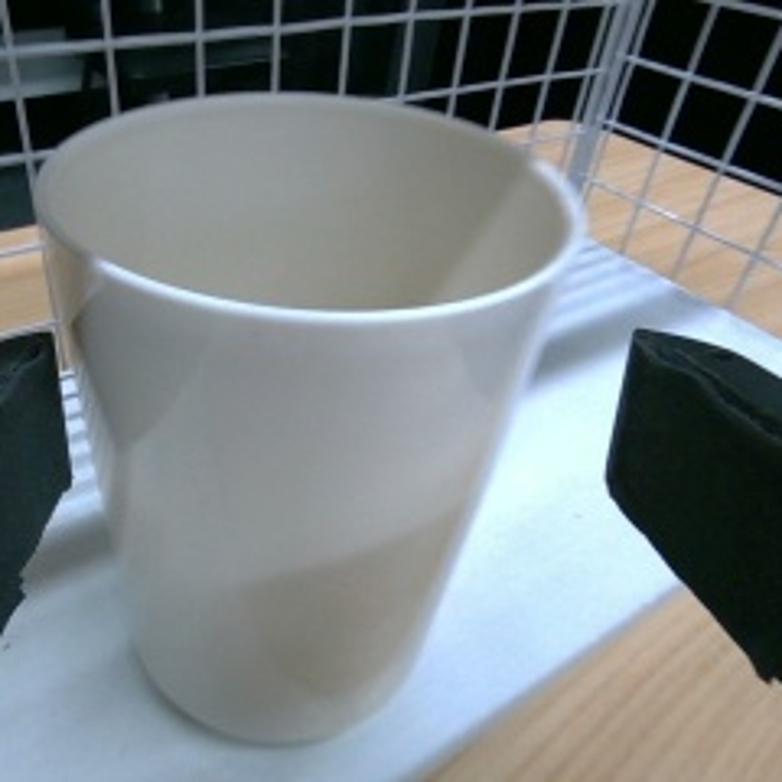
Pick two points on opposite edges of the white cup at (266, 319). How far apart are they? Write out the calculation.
Actual size ≈ 10.8 cm
Endpoints: (137, 644), (354, 99)
Apparent size = √((354 − 137)² + (644 − 99)²) = 587 px
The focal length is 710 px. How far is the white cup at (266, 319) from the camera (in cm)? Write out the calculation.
Depth = focal length × actual size ÷ apparent size = 710 × 10.8 ÷ 587 = 13.1 cm
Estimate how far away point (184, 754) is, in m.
0.137
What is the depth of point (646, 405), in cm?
9.4
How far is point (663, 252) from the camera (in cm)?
34.9
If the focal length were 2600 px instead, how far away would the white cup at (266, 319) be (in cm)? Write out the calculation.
Depth = focal length × actual size ÷ apparent size = 2600 × 10.8 ÷ 587 = 47.8 cm
